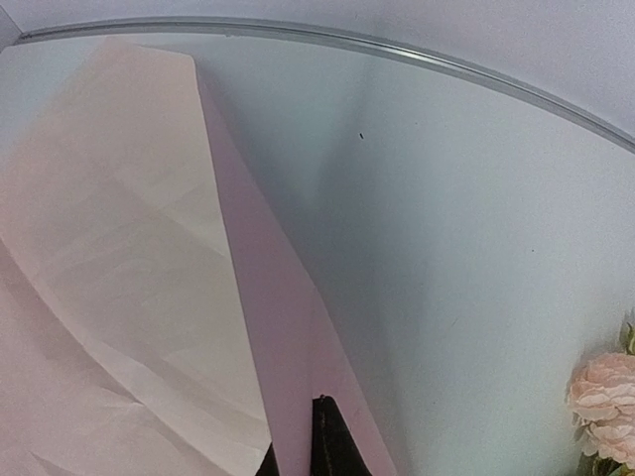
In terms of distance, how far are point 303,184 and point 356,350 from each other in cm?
12.9

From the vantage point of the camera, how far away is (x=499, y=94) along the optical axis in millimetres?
283

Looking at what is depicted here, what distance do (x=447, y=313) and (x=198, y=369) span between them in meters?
0.182

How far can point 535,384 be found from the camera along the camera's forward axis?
208 mm

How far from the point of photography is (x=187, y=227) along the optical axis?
25.4 centimetres

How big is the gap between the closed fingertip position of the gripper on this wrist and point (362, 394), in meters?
0.137

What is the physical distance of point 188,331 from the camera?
0.757 feet

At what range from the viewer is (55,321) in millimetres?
234

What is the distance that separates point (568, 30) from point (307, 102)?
0.875ft

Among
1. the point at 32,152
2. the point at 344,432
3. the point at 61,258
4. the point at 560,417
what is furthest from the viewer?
the point at 32,152

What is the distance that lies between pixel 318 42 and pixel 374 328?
276 mm

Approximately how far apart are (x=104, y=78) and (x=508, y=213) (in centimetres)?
43.1

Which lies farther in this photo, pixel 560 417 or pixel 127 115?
pixel 127 115

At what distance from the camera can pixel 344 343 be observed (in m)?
0.226

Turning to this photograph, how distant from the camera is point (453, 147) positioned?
0.266 m

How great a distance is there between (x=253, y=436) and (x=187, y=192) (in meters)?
0.225

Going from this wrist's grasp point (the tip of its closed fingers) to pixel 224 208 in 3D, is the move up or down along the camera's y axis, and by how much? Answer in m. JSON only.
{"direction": "up", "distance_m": 0.074}

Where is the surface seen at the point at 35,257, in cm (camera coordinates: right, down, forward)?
(-26.1, 1.8, 25.2)

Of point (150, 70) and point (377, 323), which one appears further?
point (150, 70)

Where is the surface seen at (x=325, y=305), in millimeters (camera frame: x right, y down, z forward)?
(11, 47, 234)

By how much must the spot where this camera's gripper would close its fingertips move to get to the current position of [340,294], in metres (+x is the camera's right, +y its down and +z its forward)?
(0.019, -0.013, 0.142)

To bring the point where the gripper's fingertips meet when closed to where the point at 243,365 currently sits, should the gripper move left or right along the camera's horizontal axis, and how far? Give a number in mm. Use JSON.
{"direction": "left", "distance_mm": 48}

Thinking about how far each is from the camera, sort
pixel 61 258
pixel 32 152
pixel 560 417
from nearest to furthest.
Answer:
1. pixel 560 417
2. pixel 61 258
3. pixel 32 152

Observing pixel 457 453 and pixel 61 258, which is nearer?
pixel 457 453

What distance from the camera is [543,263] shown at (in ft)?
0.769

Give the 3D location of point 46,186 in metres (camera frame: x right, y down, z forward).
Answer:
(-0.268, -0.053, 0.273)

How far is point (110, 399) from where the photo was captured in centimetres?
21.6
